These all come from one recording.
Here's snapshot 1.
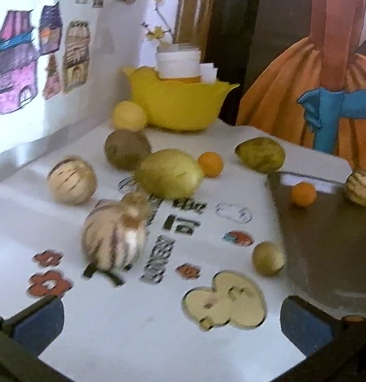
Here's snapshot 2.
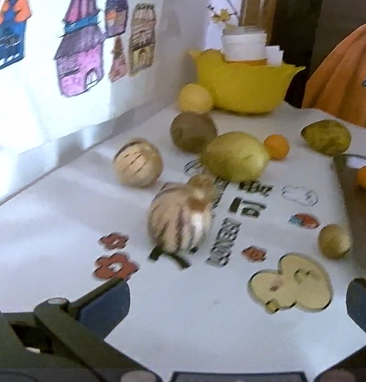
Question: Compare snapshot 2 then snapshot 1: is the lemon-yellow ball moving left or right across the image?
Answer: left

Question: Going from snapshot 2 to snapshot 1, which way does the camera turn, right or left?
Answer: right

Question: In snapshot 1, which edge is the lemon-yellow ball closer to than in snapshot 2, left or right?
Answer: left

